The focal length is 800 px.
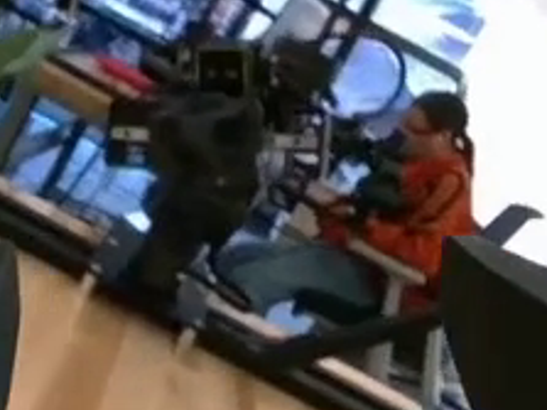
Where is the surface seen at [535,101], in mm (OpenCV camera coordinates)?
(1481, -604, 4789)

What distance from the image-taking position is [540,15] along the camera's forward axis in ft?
15.73

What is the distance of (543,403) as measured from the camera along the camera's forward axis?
0.291 feet

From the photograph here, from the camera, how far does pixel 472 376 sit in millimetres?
103

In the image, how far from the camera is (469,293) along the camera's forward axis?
10.3cm

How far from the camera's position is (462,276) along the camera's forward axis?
105 mm

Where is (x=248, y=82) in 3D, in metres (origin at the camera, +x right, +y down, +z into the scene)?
(-0.021, -0.098, 0.629)

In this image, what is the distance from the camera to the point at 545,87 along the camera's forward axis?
15.713 feet

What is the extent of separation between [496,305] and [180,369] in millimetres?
635

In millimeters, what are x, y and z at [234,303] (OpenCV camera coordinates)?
(-42, 97, 808)

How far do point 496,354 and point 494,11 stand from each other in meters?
5.10

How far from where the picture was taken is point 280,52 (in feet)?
2.17

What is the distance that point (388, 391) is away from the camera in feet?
3.02

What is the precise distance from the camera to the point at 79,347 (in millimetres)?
635

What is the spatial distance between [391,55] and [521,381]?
4.87m

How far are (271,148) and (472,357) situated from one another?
0.51 m

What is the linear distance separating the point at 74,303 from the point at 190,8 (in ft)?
13.44
